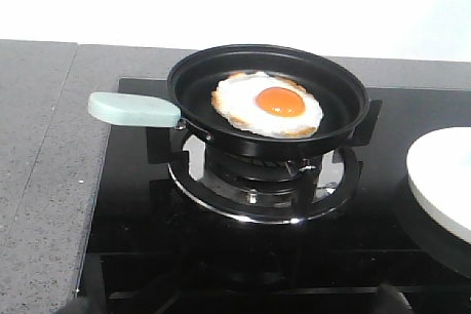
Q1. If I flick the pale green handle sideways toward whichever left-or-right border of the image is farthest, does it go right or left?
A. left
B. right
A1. B.

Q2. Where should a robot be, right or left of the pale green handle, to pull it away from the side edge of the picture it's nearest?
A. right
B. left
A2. A.

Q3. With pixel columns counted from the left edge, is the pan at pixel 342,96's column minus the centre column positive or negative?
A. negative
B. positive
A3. B.

